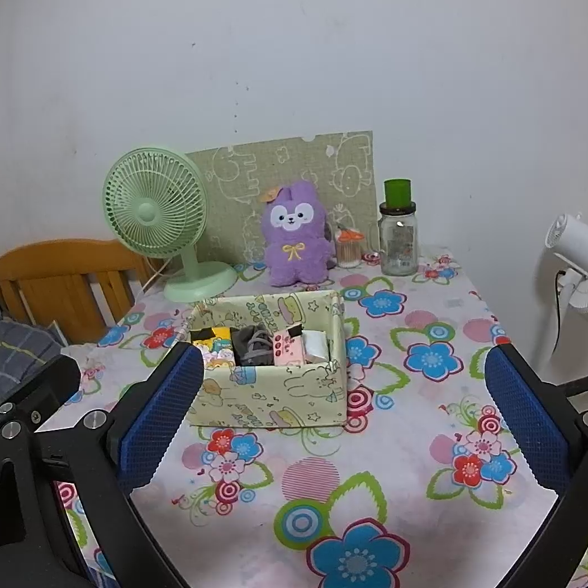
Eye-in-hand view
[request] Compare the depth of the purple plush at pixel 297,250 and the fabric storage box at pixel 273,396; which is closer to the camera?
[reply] the fabric storage box
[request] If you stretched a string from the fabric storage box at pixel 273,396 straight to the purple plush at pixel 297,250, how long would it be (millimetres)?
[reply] 378 mm
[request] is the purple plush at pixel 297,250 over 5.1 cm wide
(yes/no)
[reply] yes
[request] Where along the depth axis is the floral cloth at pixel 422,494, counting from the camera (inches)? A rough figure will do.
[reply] 10 in
